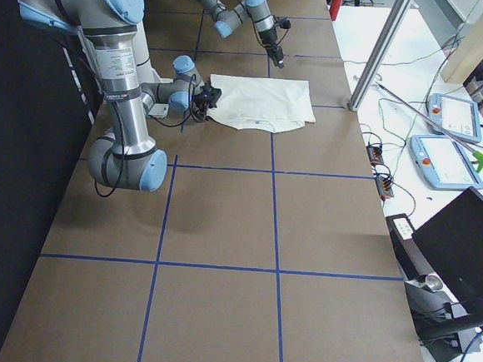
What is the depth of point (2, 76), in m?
0.854
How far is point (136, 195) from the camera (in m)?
1.167
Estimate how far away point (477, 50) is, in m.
1.552
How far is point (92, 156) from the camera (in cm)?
84.4
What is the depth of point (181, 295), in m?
0.958
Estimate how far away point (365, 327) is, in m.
0.910
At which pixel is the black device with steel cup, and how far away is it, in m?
(438, 318), 0.979 m
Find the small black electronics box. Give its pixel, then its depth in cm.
(374, 152), 138.0 cm
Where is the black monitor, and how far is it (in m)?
(450, 242), 0.874 m
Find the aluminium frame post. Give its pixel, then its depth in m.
(381, 50), 1.174 m
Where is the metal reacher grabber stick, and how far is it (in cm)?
(480, 147), 144.7 cm
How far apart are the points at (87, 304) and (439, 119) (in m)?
1.724
